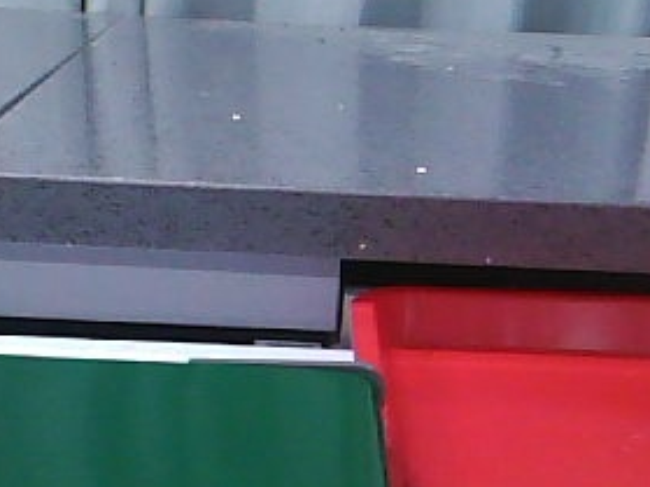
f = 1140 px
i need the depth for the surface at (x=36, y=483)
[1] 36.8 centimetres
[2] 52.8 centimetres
1
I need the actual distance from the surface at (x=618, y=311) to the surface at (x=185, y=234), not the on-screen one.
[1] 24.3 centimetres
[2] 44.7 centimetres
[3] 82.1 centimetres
1
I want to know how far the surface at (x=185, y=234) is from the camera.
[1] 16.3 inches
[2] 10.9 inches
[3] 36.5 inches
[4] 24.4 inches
4
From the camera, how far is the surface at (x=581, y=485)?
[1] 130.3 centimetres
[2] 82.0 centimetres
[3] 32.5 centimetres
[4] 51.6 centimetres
4
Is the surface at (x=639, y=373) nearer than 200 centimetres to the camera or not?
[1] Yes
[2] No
1
